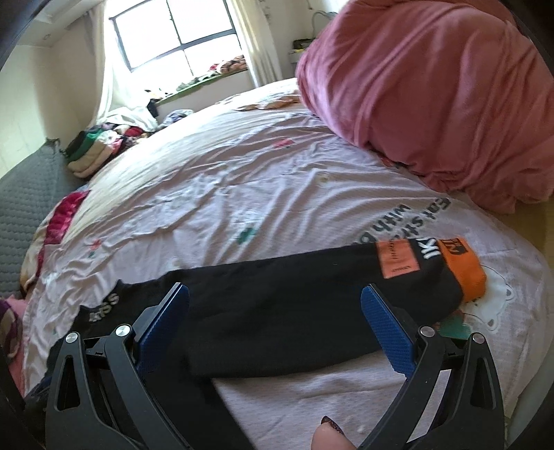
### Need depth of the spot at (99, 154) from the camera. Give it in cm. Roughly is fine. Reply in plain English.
Around 127 cm.

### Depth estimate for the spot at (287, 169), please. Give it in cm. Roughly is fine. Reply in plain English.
Roughly 41 cm.

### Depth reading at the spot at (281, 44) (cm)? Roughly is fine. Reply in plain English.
Around 207 cm.

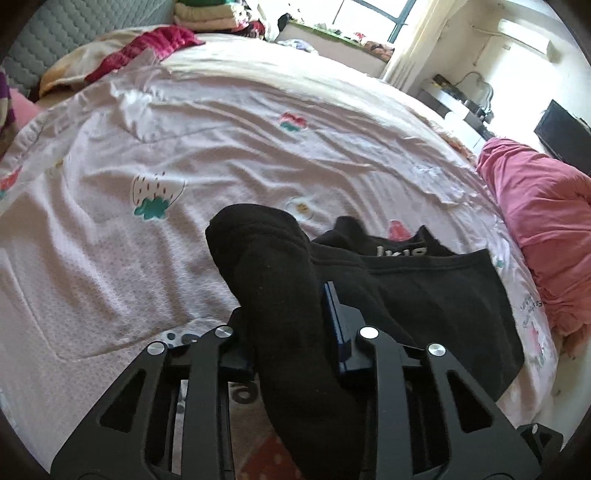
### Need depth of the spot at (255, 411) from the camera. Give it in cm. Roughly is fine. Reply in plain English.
Around 11 cm.

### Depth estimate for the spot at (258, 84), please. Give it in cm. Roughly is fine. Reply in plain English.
Roughly 40 cm.

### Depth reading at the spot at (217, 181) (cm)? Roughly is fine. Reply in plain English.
Around 22 cm.

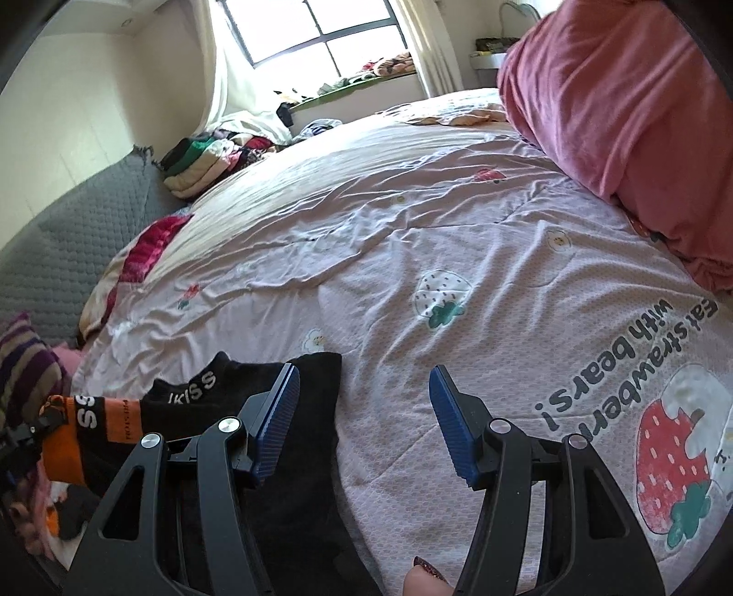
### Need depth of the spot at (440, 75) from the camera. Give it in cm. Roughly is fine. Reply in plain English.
Around 191 cm.

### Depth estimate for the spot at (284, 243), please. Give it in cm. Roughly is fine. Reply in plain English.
Roughly 47 cm.

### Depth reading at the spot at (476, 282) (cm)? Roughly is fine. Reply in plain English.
Around 25 cm.

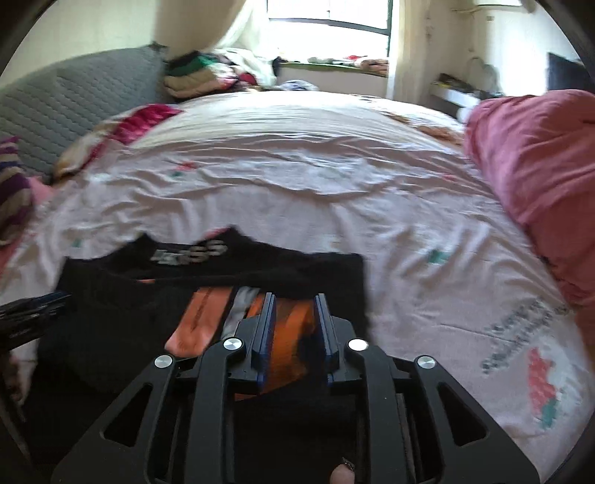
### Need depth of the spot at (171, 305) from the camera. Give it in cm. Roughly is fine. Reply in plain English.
Around 19 cm.

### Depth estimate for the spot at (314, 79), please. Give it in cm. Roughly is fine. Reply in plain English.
Roughly 212 cm.

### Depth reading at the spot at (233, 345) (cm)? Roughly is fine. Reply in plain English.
Around 8 cm.

